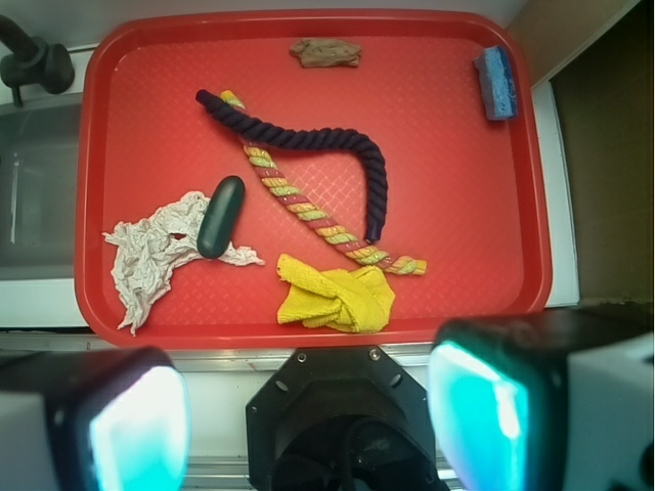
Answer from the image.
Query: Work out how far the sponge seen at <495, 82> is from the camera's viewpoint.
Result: 28.7 cm.
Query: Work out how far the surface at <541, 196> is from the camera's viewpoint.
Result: 29.3 cm.
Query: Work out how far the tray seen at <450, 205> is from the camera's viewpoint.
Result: 30.5 cm.
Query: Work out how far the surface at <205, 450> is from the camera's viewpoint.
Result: 28.3 cm.
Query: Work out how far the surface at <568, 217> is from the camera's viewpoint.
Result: 31.0 cm.
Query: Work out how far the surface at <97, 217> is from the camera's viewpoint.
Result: 29.7 cm.
